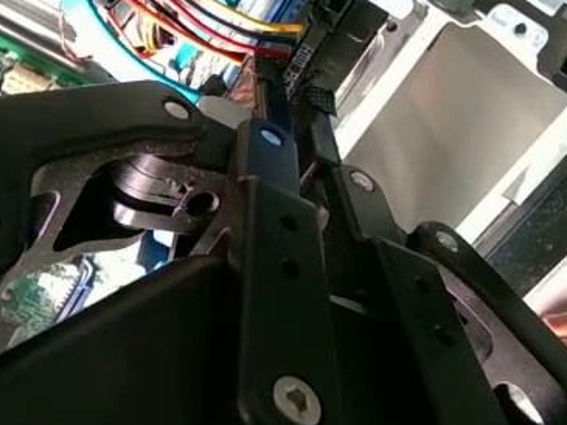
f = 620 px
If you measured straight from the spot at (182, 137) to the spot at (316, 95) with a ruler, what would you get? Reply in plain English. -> The spot at (316, 95) lies at a distance from the spot at (182, 137) of about 0.060 m.
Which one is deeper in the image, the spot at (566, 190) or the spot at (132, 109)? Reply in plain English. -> Between the spot at (566, 190) and the spot at (132, 109), the one that lies farther from the camera is the spot at (566, 190).
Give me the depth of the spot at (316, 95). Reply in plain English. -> The spot at (316, 95) is at a depth of 0.156 m.
